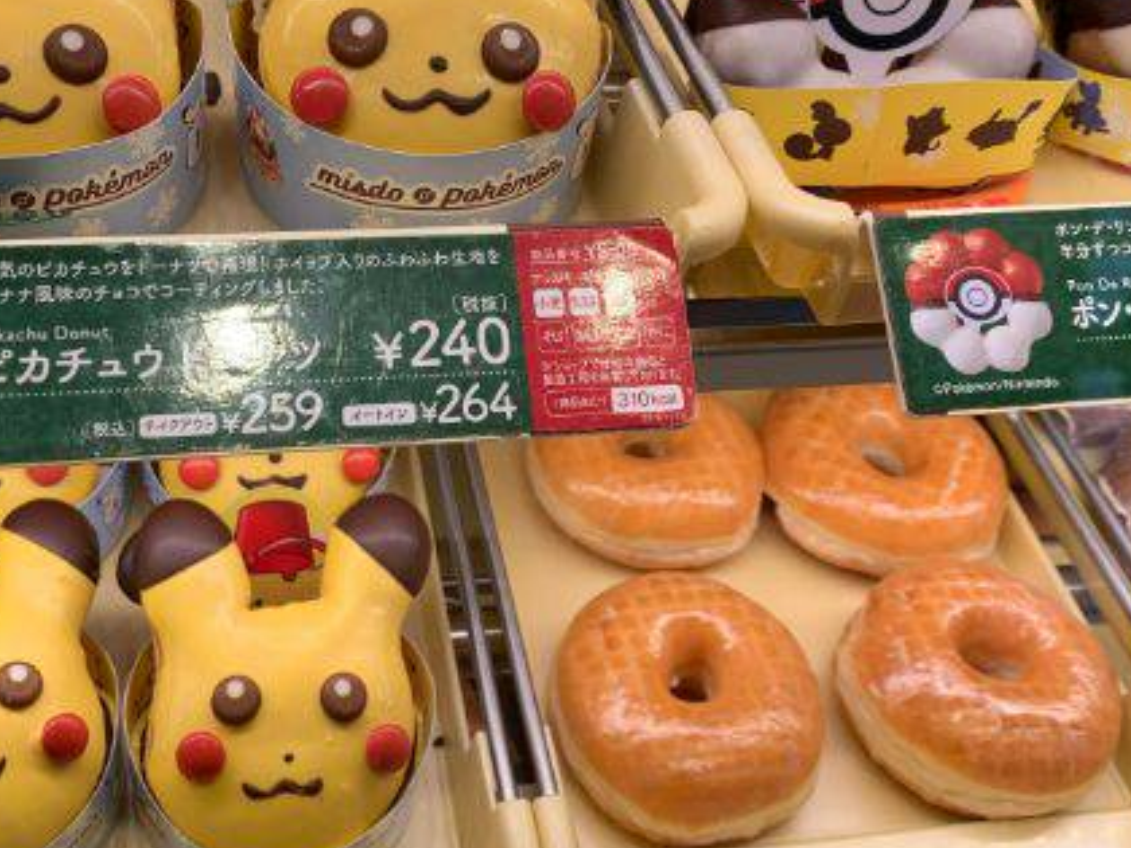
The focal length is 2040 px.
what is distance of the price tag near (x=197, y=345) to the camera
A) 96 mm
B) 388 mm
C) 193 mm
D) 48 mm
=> B
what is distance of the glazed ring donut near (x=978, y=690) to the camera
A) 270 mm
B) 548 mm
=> B
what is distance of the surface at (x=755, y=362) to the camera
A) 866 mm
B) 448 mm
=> B
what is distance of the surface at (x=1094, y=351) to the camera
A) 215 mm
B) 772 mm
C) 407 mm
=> C
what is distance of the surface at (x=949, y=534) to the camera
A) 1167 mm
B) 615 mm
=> B
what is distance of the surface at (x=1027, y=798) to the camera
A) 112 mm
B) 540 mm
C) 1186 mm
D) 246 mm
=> B
